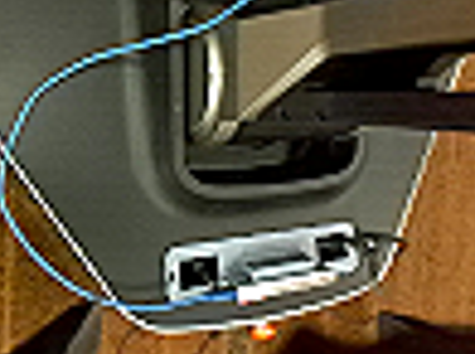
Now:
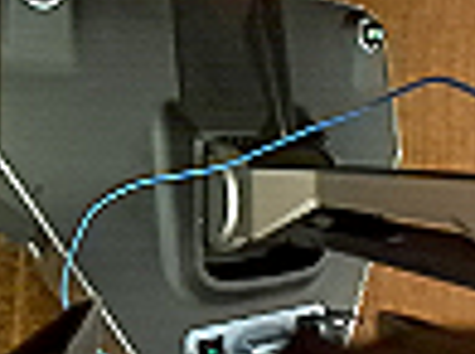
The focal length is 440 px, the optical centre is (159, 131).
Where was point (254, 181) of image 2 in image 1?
[239, 35]
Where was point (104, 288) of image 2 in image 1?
[54, 193]
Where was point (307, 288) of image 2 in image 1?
[334, 201]
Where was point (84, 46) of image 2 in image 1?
out of view
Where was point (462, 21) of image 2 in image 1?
out of view
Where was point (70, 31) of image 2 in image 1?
out of view
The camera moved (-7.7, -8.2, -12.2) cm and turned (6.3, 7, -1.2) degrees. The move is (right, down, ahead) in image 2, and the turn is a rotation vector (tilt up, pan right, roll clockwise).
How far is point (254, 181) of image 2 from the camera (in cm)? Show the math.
Same point in image 1: (239, 35)
Lens distortion: small
With the camera's turn undone = (239, 35) rotated by (-6.3, -7, 1.2) degrees = (185, 87)
Disparity in y = 87 − 181 = -94 px
Pixels from centre = 87 − 131 = -44 px
Depth = (focal length × move down − pixels from centre × move ahead) ÷ disparity = (440 × (-8.2) − (-44) × (-12.2)) ÷ (-94) = (-3608 − 536.8) ÷ (-94) = -4144.8 ÷ (-94) = 44.1 cm
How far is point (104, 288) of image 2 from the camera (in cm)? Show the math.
Same point in image 1: (54, 193)
Lens distortion: small
With the camera's turn undone = (54, 193) rotated by (-6.3, -7, 1.2) degrees = (-10, 244)
Disparity in x = -10 − 104 = -114 px
Pixels from centre = -10 − 159 = -169 px
Depth = (focal length × move right − pixels from centre × move ahead) ÷ disparity = (440 × (-7.7) − (-169) × (-12.2)) ÷ (-114) = (-3388 − 2061.8) ÷ (-114) = -5449.8 ÷ (-114) = 47.8 cm
